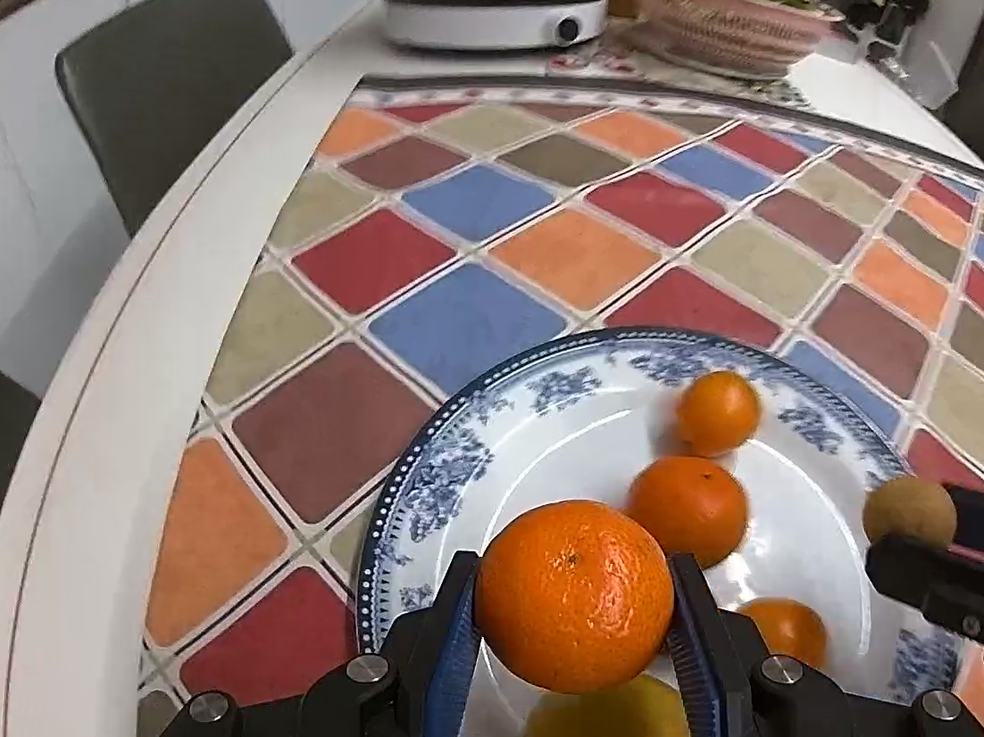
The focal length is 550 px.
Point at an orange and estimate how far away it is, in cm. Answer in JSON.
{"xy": [571, 588], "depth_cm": 9.1}
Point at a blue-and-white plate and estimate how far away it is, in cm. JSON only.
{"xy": [571, 415], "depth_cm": 20.9}
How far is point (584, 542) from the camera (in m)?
0.098
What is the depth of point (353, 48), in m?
0.471
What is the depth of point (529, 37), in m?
0.424
